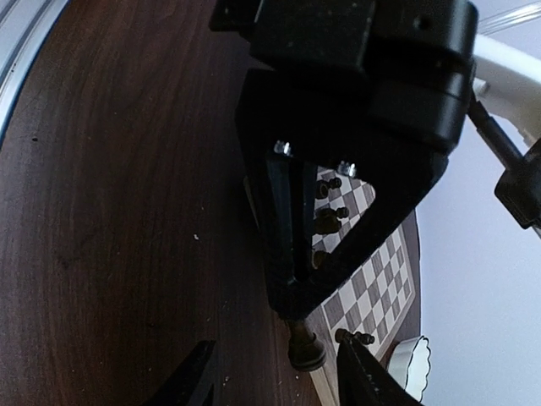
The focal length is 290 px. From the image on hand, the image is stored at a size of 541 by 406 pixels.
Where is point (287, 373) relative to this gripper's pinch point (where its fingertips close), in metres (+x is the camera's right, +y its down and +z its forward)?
(0.012, 0.118, 0.159)

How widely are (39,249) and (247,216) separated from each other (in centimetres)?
17.2

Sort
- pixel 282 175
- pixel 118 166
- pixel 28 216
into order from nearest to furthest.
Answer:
pixel 282 175, pixel 28 216, pixel 118 166

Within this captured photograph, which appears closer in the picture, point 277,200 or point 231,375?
point 277,200

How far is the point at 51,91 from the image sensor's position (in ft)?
0.48

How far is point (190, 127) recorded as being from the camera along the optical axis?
0.23 m

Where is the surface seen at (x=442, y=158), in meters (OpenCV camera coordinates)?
(0.041, -0.010, 0.062)

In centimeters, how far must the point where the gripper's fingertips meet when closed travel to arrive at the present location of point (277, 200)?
5.5

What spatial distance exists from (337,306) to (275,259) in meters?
0.22

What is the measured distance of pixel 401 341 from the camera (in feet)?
1.49

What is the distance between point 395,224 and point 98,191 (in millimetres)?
177

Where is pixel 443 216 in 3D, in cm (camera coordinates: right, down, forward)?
(39.3, 3.6, 58.9)

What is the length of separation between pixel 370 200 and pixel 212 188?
0.24 m

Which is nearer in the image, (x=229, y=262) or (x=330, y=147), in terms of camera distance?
(x=330, y=147)

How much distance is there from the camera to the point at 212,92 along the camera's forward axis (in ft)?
0.83

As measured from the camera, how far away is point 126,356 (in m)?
0.15

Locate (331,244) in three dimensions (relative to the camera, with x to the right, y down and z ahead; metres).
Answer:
(0.060, 0.047, 0.297)

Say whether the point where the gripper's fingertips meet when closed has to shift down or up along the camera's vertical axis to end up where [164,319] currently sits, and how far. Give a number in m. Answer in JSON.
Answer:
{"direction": "down", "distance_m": 0.029}

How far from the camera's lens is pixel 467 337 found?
1.592ft

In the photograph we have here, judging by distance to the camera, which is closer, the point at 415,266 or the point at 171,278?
the point at 171,278

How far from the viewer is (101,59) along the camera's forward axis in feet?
0.58

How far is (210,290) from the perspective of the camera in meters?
0.21

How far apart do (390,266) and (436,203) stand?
31.0cm

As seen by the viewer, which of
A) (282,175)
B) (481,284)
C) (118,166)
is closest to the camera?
(282,175)

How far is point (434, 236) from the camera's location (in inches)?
23.42

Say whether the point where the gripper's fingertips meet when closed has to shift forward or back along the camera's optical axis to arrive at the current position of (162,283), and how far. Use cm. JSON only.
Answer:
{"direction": "forward", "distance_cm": 9.5}

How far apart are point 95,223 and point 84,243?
0.01m
